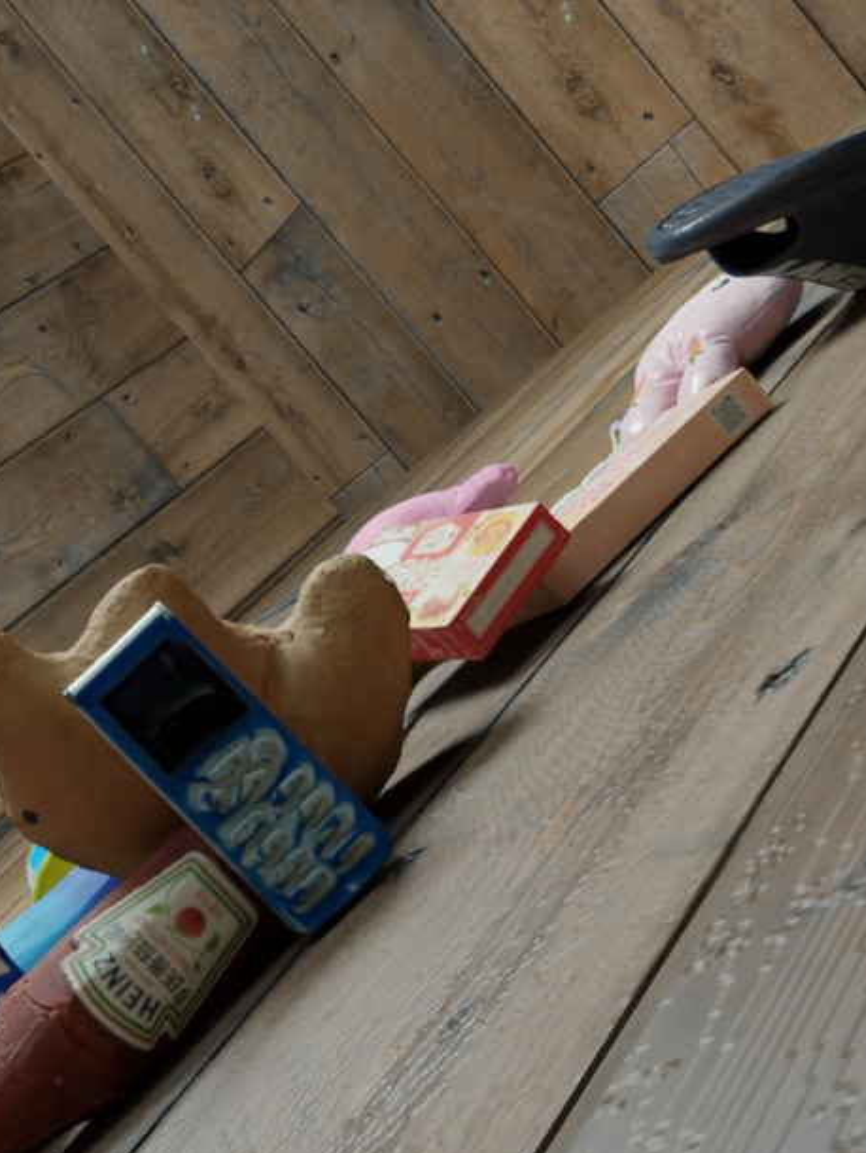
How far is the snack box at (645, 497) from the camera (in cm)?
86.0
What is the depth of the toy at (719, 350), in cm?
103.0
